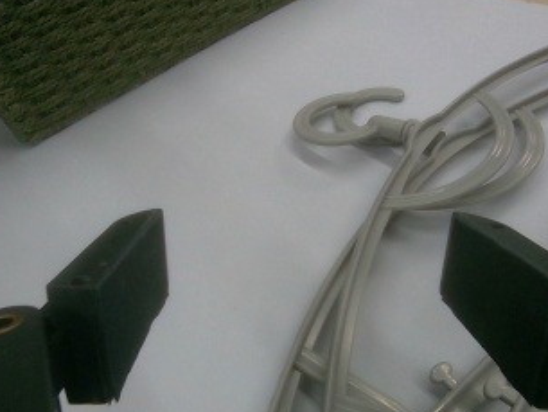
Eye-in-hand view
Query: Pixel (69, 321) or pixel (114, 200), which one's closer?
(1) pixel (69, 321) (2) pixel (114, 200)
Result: 1
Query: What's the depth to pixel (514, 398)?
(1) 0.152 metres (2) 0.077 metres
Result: 1
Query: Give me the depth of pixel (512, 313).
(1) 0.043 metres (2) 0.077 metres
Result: 2
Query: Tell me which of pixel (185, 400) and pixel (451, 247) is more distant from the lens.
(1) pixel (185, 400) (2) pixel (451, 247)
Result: 1
